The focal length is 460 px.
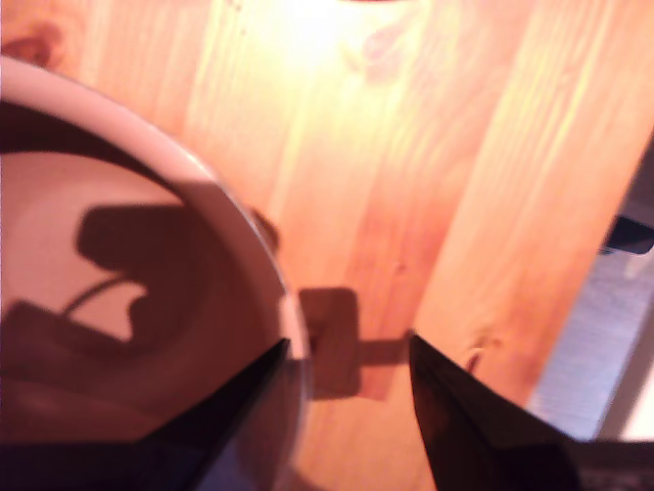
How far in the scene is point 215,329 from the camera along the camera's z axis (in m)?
0.137

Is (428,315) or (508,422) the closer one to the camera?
(508,422)

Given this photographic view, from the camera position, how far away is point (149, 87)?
120mm

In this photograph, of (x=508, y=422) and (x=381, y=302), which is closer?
(x=508, y=422)

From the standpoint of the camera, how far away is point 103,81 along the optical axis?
0.390ft

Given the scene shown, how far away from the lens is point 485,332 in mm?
150

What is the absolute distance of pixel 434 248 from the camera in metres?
0.141

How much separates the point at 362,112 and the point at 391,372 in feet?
0.270

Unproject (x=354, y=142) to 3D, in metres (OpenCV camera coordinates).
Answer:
(0.007, -0.028, 0.130)

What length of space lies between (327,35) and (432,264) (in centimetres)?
7.2

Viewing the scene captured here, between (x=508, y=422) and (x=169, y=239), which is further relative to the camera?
(x=169, y=239)

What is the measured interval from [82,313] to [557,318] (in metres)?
0.147

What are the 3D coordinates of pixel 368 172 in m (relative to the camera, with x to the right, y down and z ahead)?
(0.011, -0.020, 0.132)

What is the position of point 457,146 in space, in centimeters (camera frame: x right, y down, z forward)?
(3.6, -2.8, 13.3)

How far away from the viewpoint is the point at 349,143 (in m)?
0.130

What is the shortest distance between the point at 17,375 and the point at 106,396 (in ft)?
0.085

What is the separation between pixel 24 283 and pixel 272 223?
0.233 ft

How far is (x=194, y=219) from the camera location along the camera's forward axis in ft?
0.424

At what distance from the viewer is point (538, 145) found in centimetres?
13.6

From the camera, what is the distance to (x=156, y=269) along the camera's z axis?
133mm

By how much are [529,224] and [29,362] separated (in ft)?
0.507
